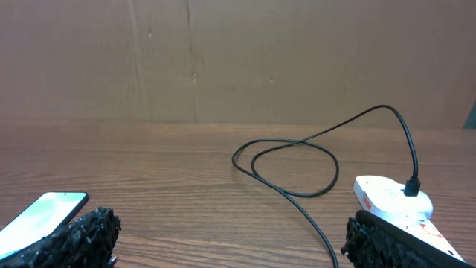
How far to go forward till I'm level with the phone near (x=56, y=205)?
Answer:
In the gripper's forward direction, the gap from the tips to the phone near (x=56, y=205) measures 20.5 centimetres.
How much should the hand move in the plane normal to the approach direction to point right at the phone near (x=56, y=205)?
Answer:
To center the phone near (x=56, y=205) on the tool axis, the gripper moves 26.8 centimetres to the left and 17.5 centimetres down.
